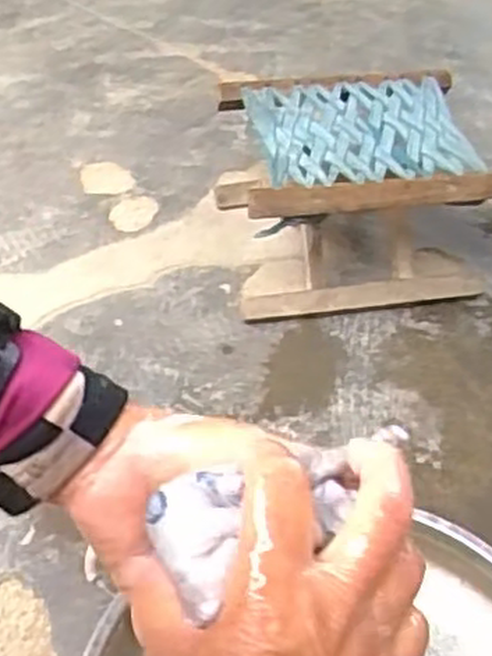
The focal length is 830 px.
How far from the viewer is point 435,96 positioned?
989mm

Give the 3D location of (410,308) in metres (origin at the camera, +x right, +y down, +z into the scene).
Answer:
(0.192, -0.023, 0.965)

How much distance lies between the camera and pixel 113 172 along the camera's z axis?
115.9 cm

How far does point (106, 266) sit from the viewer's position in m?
1.03

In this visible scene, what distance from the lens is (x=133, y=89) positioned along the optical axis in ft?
4.28

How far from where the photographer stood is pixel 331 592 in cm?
26.0

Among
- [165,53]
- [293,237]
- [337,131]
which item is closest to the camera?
[337,131]

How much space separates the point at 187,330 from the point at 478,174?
14.22 inches

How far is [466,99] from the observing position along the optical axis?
1320 mm

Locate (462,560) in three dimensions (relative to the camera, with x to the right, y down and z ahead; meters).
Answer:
(0.169, 0.183, 0.640)

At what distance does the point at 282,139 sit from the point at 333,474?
649 mm

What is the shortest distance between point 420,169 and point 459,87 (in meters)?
0.51

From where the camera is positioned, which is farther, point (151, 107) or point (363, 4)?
point (363, 4)

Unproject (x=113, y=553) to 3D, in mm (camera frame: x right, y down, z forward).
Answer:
(-55, 94, 346)

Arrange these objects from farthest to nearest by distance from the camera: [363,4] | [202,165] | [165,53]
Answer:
[363,4]
[165,53]
[202,165]

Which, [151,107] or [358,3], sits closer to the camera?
[151,107]

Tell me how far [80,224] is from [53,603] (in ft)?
1.72

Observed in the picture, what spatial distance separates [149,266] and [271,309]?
17.2 centimetres

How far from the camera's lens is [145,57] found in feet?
4.54

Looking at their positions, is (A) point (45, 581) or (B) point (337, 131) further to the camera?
(B) point (337, 131)

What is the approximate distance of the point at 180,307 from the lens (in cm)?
97.5

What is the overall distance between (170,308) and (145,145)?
32.8 cm

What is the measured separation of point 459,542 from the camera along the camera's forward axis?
63.0 centimetres
